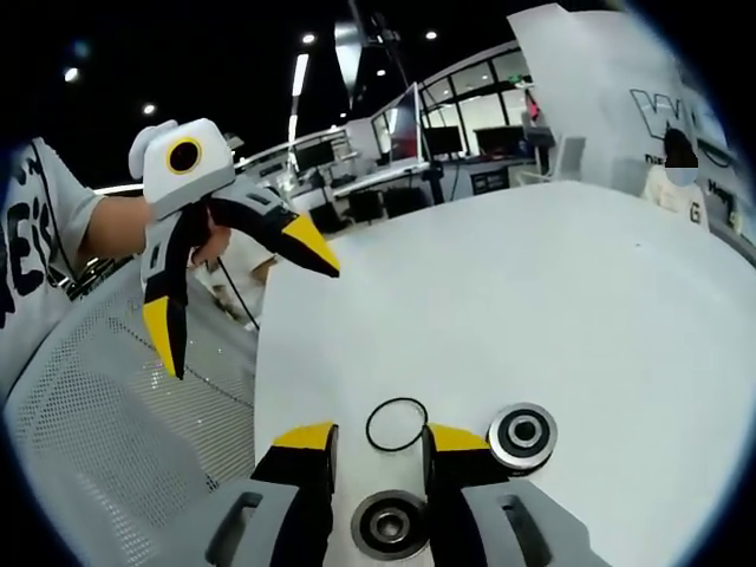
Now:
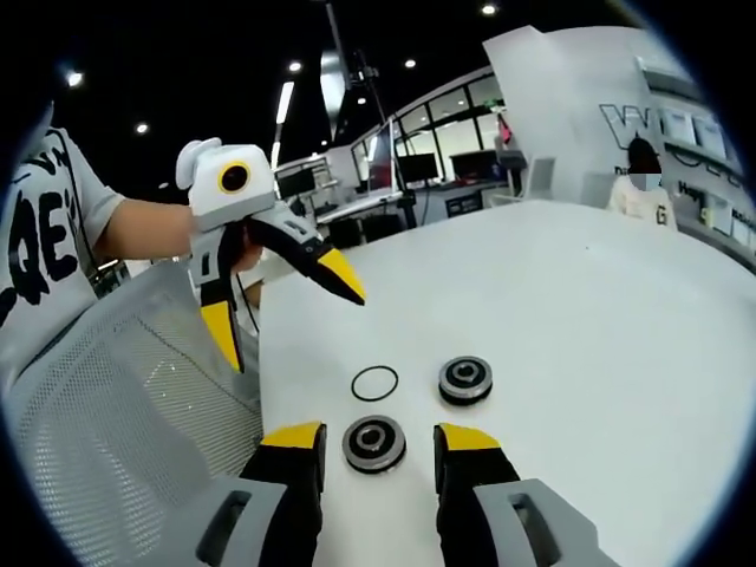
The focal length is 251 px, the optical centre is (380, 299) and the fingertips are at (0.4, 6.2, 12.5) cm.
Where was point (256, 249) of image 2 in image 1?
[223, 232]
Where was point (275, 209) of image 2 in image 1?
[236, 184]
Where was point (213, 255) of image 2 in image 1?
[163, 245]
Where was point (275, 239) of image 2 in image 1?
[239, 215]
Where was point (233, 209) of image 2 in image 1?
[187, 190]
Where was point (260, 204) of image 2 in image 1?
[217, 181]
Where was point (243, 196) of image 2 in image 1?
[197, 175]
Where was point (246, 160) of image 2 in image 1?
[195, 135]
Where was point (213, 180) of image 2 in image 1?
[161, 161]
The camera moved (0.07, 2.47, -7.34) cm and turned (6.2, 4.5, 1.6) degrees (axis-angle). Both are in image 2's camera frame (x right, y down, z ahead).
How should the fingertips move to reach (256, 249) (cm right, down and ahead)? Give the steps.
Match in image 1: (223, 232)
Lens distortion: too large to triangulate
Estimated depth ≈ 22.6 cm
Right of the camera ≈ -12.4 cm
Down from the camera ≈ -5.0 cm
Offset = (right, down, depth) - fingertips = (-12.4, -5.0, 22.6) - (0.4, 6.2, 12.5) = (-12.8, -11.2, 10.1) cm
Between the fingers? no
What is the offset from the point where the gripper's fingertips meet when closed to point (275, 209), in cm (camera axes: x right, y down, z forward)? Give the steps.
Match in image 1: (236, 184)
Lens distortion: too large to triangulate
Estimated depth ≈ 20.3 cm
Right of the camera ≈ -9.5 cm
Down from the camera ≈ -8.2 cm
Offset = (right, down, depth) - fingertips = (-9.5, -8.2, 20.3) - (0.4, 6.2, 12.5) = (-9.9, -14.4, 7.8) cm
Between the fingers? no
